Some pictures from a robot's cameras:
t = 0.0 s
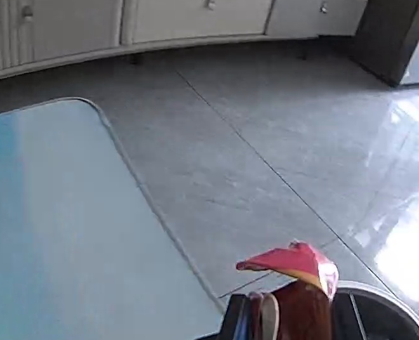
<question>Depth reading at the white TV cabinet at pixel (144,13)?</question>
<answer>Around 121.9 cm.</answer>
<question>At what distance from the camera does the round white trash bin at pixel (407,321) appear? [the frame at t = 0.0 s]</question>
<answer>It's about 46.1 cm away.</answer>
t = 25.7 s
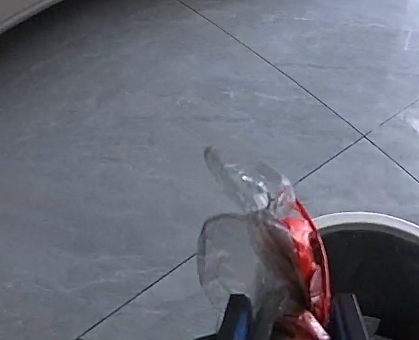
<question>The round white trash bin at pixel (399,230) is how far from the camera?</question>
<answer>33.1 cm from the camera.</answer>
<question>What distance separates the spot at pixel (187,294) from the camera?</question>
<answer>Roughly 59.1 cm.</answer>
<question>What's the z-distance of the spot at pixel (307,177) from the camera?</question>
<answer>That's 70.0 cm.</answer>
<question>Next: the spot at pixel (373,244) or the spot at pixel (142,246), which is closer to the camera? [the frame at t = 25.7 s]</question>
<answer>The spot at pixel (373,244).</answer>
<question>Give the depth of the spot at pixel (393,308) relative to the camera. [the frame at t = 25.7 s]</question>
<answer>Approximately 39.7 cm.</answer>
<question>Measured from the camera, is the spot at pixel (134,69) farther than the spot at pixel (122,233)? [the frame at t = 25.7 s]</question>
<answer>Yes</answer>
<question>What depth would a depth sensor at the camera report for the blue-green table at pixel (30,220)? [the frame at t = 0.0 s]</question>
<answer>Roughly 26.6 cm from the viewpoint.</answer>
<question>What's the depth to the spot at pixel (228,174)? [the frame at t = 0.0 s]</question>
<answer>Somewhere near 105.7 cm.</answer>
